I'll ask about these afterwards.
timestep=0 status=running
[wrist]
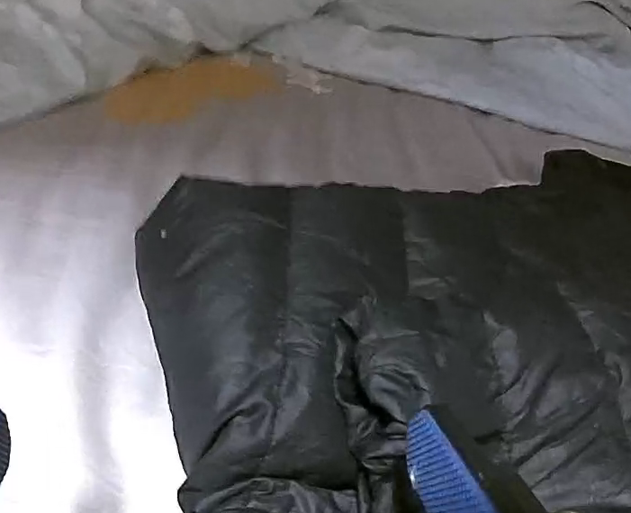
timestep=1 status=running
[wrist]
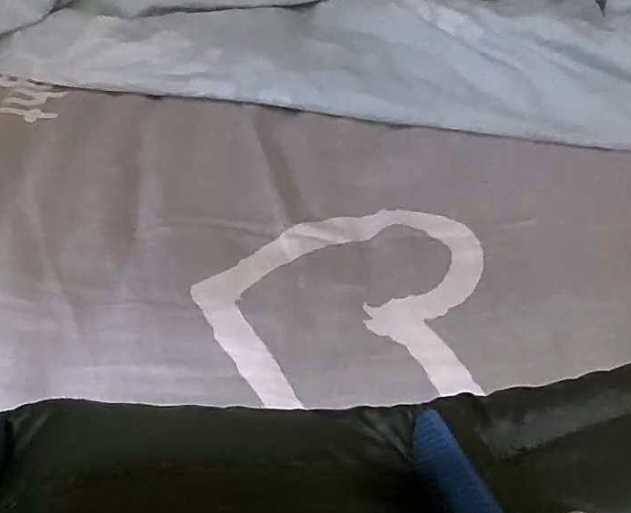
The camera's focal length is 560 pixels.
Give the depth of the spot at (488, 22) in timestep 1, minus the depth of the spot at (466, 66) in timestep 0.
-14.2 centimeters.

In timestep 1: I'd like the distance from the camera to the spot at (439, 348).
About 19.4 centimeters.

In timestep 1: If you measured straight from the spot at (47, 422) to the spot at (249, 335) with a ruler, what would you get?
About 8.3 centimeters.

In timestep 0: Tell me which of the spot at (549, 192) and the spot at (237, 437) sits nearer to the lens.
The spot at (237, 437).

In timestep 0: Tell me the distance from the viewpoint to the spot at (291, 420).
About 16.0 centimeters.

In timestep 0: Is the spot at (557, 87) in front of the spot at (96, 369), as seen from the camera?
No.

